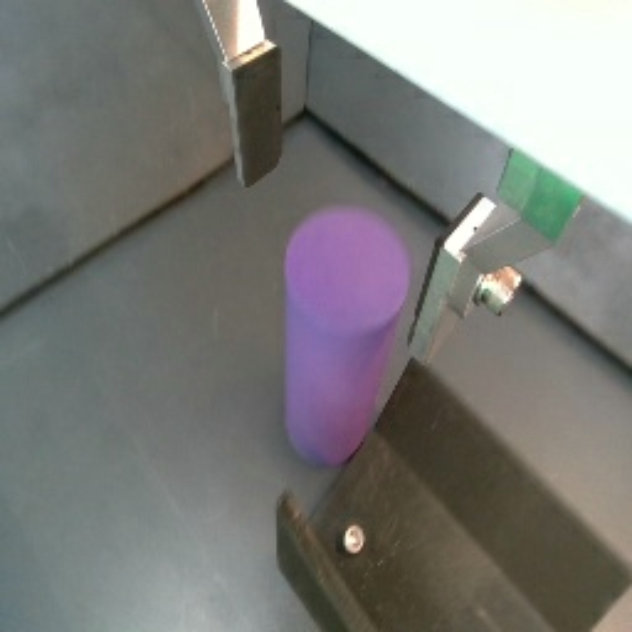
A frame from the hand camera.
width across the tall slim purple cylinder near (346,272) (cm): 4.2
